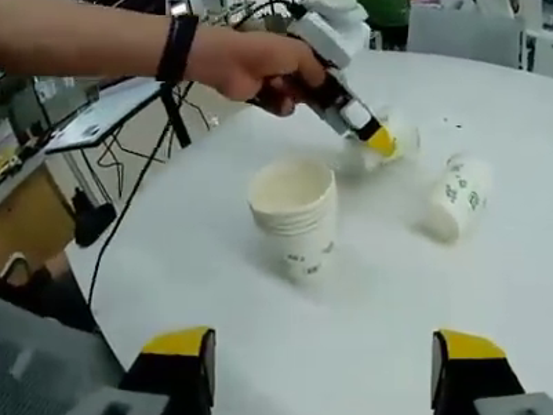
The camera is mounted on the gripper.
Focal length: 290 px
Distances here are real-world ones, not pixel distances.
distance from the spot at column 109, row 119 to the spot at column 246, row 357: 479 millimetres
depth at the spot at column 545, row 217: 244 millimetres
the spot at column 101, row 248 distance from lens: 390 millimetres
